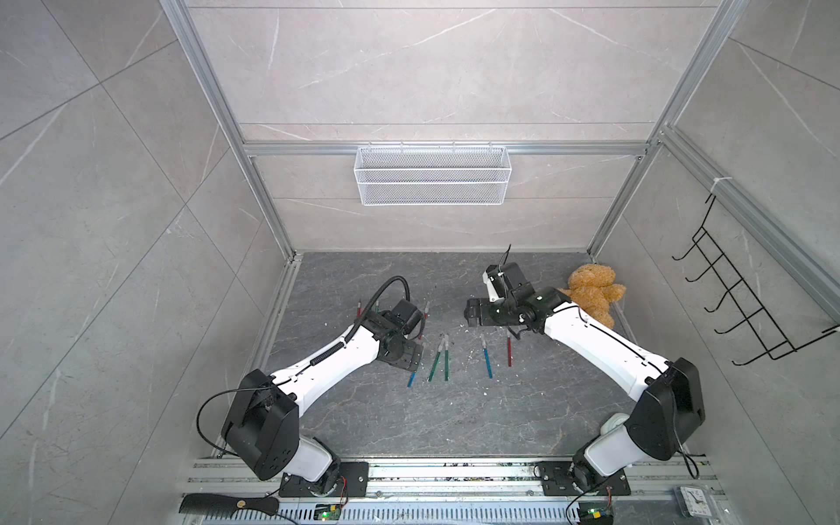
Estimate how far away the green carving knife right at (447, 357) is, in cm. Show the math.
Endpoints: (447, 334), (447, 380)
Real size ≈ 13.8 cm
Size in pixels = 380 - 334 = 46 px
Focal length ≈ 320 px
Depth = focal length × real size / size in pixels = 320 × 13.8 / 46 = 96.0 cm
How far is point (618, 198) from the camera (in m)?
1.074
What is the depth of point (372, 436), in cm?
81.6
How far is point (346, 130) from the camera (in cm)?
90.6
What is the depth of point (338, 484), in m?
0.738
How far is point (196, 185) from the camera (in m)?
0.781
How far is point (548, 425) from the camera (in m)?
0.836
